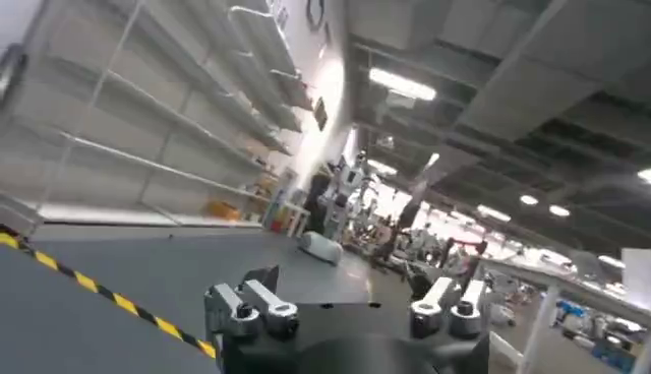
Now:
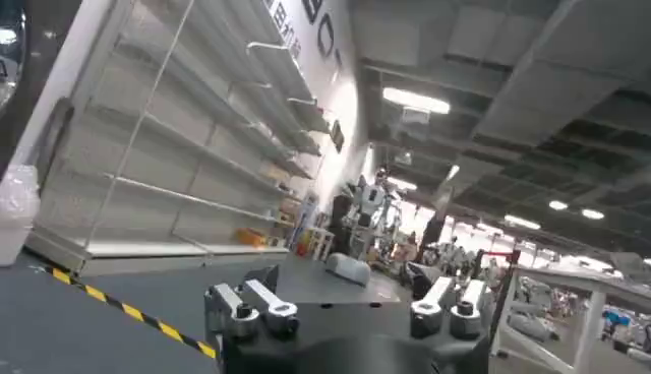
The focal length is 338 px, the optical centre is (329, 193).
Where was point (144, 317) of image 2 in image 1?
[99, 288]
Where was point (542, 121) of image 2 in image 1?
[523, 117]
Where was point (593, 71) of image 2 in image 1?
[576, 72]
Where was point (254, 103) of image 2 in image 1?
[235, 71]
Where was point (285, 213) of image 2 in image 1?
[261, 188]
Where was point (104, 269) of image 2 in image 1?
[57, 235]
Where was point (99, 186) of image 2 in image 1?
[57, 146]
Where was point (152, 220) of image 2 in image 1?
[117, 186]
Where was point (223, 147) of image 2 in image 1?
[198, 116]
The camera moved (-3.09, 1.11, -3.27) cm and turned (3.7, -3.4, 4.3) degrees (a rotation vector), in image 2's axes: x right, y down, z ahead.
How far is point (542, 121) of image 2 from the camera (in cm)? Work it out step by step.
Match in image 1: (523, 117)
Lens distortion: small
Without the rotation = (523, 117) rotated by (-3.7, 3.4, -4.3) degrees = (542, 122)
Shift in y = 122 − 121 = 1 px, too small to triangulate
Estimated depth ≈ 486.2 cm
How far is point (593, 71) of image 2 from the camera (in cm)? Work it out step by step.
Match in image 1: (576, 72)
Lens distortion: small
Without the rotation = (576, 72) rotated by (-3.7, 3.4, -4.3) degrees = (593, 72)
Shift in y = 72 − 71 = 1 px, too small to triangulate
Estimated depth ≈ 357.9 cm
